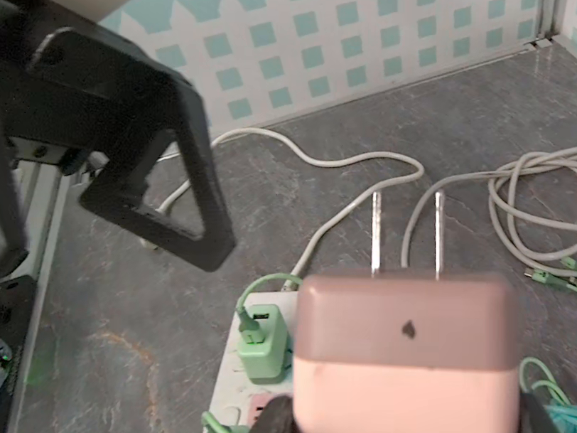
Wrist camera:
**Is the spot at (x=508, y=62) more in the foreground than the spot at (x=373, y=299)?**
No

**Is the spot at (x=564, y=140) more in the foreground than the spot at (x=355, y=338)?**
No

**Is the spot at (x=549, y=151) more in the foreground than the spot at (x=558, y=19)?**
Yes

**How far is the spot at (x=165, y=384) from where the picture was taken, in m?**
0.468 meters

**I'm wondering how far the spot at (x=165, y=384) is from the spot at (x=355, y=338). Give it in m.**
0.411 meters

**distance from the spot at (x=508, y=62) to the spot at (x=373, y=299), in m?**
0.665 meters

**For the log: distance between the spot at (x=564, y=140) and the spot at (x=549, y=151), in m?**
0.028 meters

